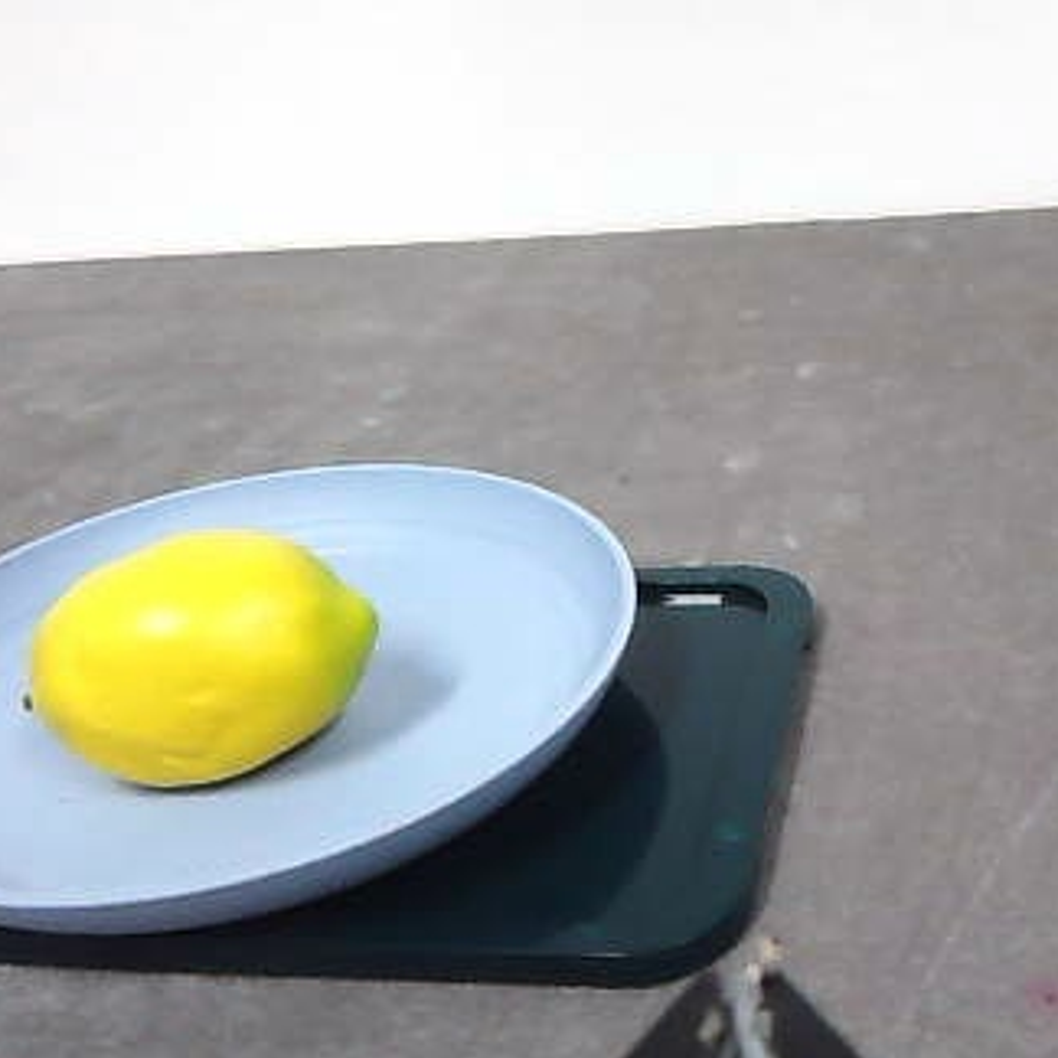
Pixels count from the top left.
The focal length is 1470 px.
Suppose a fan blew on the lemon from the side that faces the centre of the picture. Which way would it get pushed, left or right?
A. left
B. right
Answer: A
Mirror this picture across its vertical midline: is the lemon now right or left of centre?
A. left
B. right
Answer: B
